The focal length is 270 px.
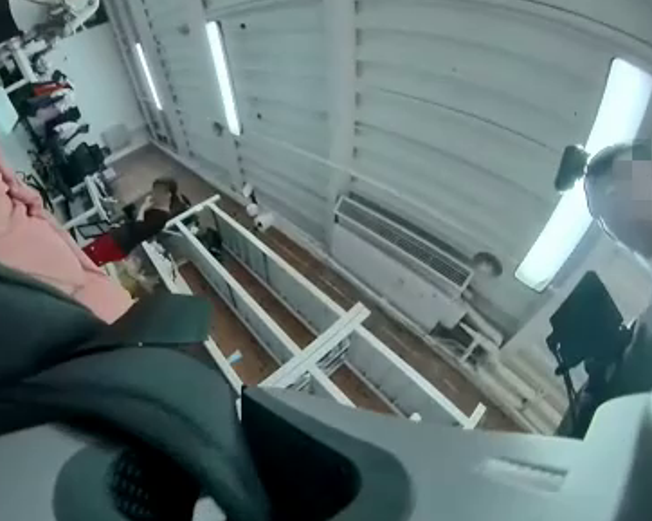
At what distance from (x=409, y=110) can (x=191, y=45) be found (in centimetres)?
310.4

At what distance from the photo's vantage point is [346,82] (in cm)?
195.3

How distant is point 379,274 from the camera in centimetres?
264.5

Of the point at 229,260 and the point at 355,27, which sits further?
the point at 229,260

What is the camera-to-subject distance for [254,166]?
3735 millimetres

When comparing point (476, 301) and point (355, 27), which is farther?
point (476, 301)

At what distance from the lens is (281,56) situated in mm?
2271

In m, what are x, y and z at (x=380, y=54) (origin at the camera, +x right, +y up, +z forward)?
(0.489, 1.444, 1.771)

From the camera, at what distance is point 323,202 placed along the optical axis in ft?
10.48

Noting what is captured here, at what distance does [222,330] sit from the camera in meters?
2.44

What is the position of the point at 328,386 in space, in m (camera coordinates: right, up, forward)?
(0.046, -0.750, 1.605)

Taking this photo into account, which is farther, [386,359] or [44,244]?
[386,359]

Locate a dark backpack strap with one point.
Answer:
[148,408]

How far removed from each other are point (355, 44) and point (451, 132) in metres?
0.94

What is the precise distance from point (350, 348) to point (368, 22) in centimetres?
239.2

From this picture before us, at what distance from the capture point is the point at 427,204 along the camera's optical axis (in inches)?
90.60

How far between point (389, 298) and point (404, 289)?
242 millimetres

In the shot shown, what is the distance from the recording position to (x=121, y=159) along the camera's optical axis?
4.17 metres
